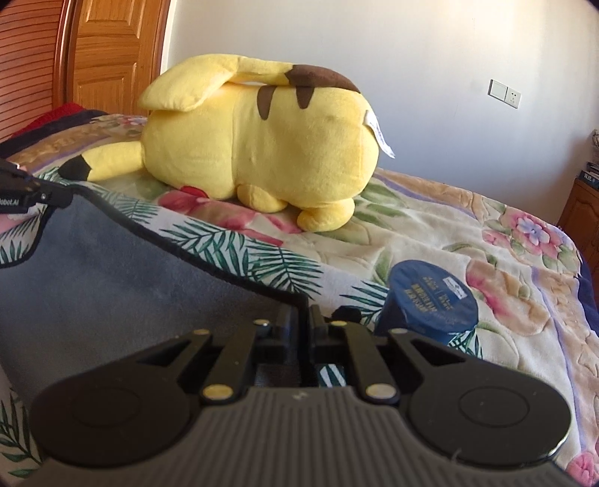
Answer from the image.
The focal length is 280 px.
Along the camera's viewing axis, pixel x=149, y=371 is 5.8 centimetres out.
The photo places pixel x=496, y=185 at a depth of 108.5 centimetres.
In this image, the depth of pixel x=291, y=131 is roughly 32.3 centimetres.
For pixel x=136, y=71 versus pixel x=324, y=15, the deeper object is pixel x=136, y=71.
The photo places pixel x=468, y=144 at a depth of 105.6 centimetres.
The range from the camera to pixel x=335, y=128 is 30.8 centimetres.
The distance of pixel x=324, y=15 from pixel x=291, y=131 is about 114.4 centimetres.
